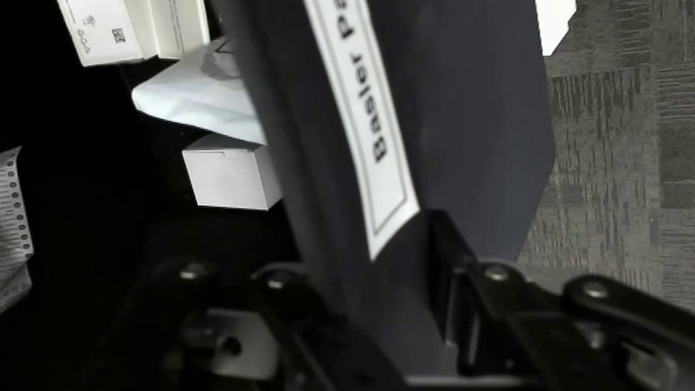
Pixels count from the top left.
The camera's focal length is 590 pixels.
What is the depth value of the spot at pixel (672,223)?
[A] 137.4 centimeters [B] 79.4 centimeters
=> [A]
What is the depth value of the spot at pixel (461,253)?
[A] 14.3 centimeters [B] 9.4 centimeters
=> [A]
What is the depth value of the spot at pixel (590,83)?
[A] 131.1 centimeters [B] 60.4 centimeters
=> [A]
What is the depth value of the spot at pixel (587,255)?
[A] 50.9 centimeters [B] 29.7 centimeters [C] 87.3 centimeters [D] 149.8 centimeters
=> [D]
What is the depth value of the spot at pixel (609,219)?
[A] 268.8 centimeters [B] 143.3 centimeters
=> [B]
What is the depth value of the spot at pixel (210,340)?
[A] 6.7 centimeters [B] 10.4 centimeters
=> [B]
